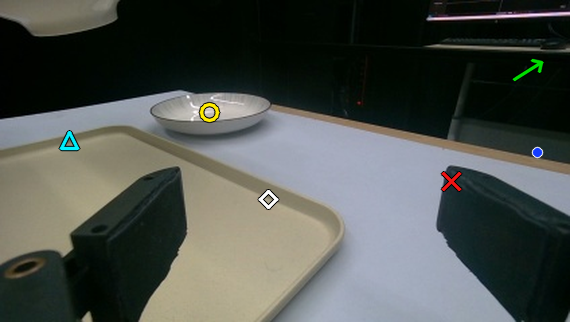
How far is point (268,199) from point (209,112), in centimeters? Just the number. 29.8
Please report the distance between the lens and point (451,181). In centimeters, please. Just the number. 9.0
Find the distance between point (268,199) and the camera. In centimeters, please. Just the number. 25.7
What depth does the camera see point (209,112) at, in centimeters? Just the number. 50.5
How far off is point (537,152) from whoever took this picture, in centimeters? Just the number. 142.3
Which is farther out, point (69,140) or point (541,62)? point (541,62)
